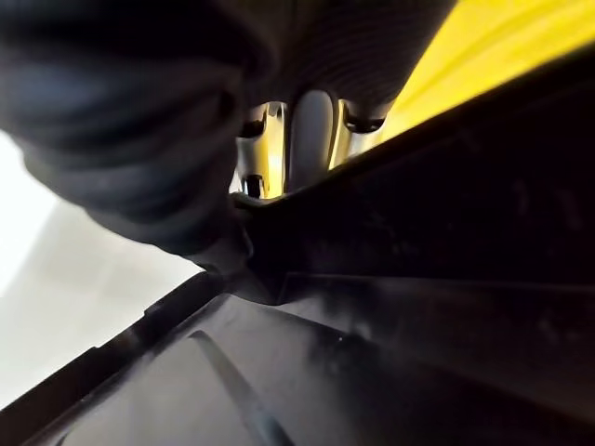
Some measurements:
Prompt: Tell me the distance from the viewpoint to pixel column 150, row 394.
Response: Around 10.6 cm

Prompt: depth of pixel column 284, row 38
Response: Around 5.7 cm

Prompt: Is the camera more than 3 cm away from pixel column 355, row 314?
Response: Yes

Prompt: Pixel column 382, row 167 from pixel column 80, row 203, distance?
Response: Around 6.5 cm

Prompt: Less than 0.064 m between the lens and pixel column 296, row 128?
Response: No

